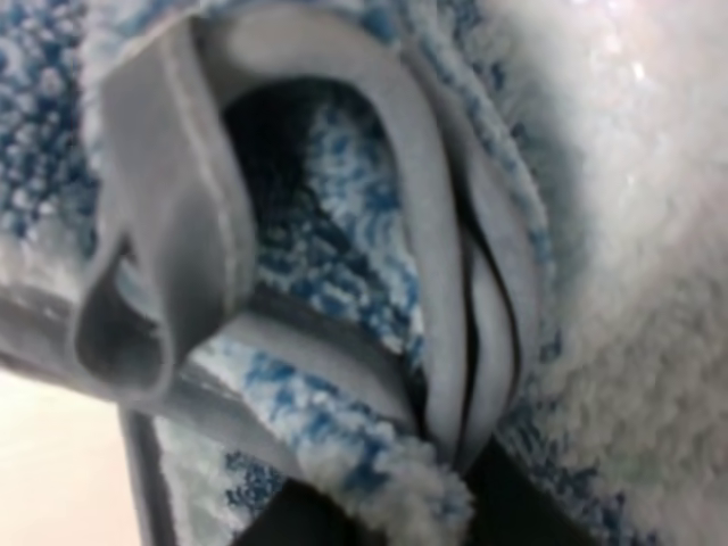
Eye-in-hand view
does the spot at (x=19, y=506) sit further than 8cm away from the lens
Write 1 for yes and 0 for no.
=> 1
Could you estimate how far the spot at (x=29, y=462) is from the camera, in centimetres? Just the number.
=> 18.2
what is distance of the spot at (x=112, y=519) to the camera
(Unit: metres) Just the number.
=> 0.185
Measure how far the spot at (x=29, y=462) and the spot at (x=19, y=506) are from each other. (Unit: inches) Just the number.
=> 0.5
